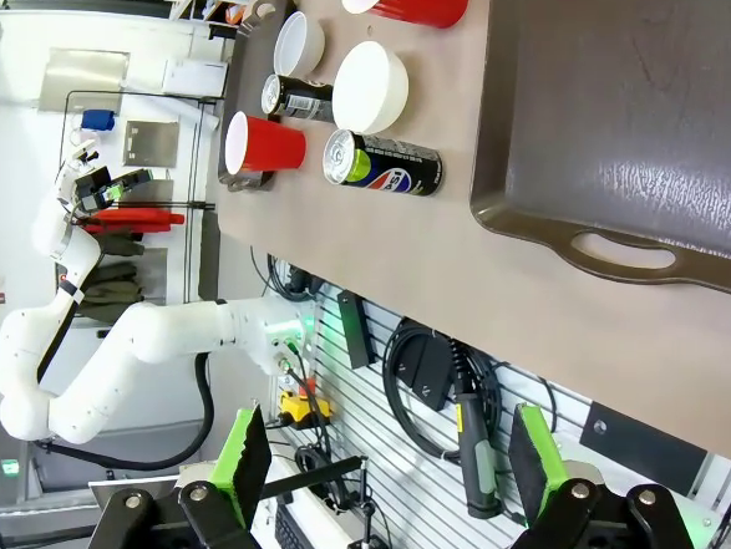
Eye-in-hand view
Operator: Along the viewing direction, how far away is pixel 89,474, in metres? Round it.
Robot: 3.77 m.
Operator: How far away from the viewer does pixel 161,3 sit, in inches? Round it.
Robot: 132 in from the camera.
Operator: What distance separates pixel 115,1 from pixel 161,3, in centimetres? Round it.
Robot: Best guess: 45 cm.
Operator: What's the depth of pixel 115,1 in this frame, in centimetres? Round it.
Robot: The camera is 312 cm from pixel 115,1.
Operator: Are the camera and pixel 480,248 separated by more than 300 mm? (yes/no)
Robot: yes
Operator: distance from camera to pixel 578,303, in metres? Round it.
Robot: Close to 0.34 m.
